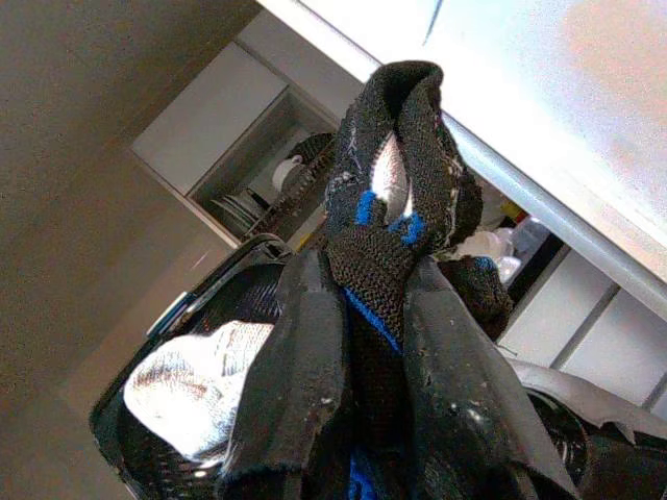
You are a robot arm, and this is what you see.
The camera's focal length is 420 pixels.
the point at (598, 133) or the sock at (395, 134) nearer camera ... The sock at (395, 134)
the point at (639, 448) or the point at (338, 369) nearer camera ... The point at (338, 369)
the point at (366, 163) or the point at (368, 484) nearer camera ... The point at (368, 484)
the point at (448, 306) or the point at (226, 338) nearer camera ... The point at (448, 306)
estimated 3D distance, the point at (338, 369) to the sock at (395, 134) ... 6.3 centimeters
